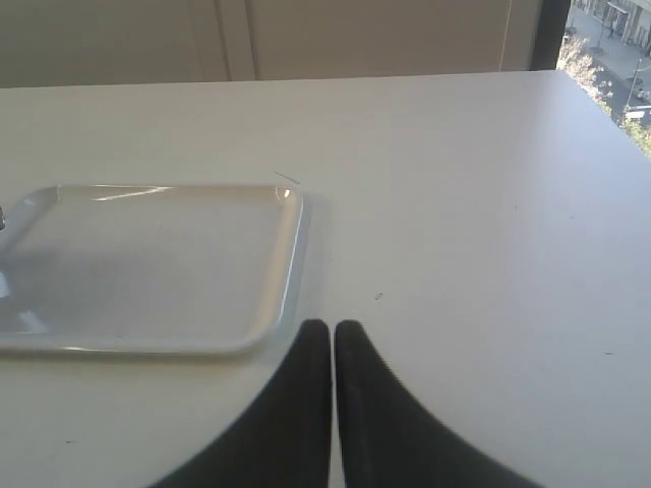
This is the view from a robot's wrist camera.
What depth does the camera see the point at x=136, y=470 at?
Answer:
Depth: 0.241 metres.
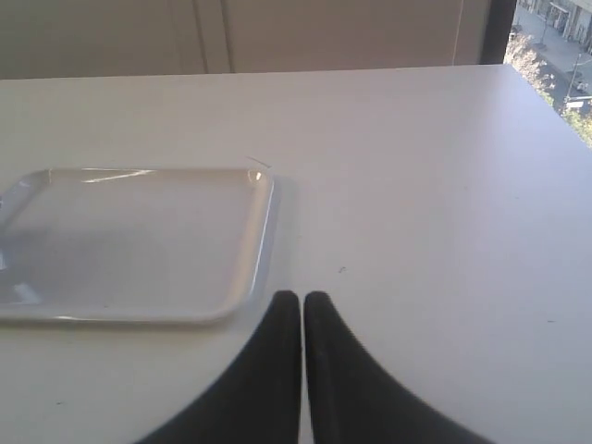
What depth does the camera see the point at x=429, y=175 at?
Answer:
Depth: 0.427 metres.
